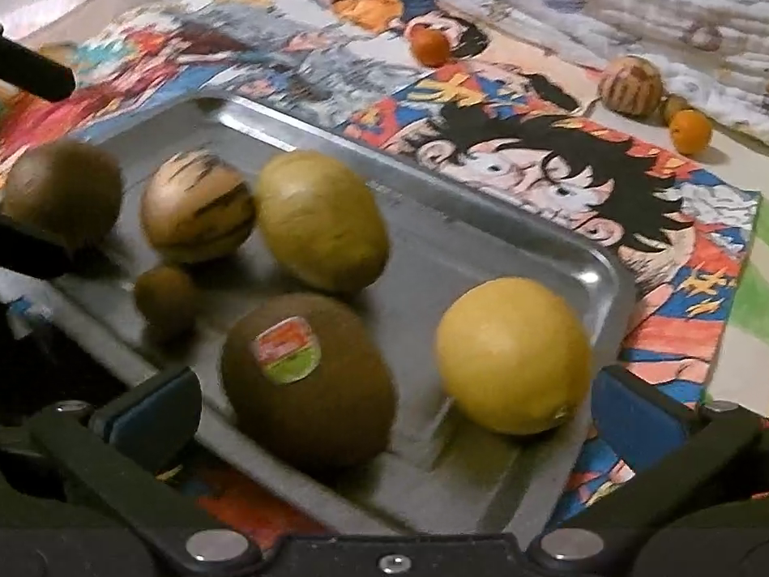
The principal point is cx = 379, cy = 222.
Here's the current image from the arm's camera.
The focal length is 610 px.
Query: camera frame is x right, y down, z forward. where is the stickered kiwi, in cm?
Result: (-2.8, 4.9, 18.5)
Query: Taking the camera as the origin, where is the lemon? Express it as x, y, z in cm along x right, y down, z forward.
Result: (4.0, 4.5, 20.2)
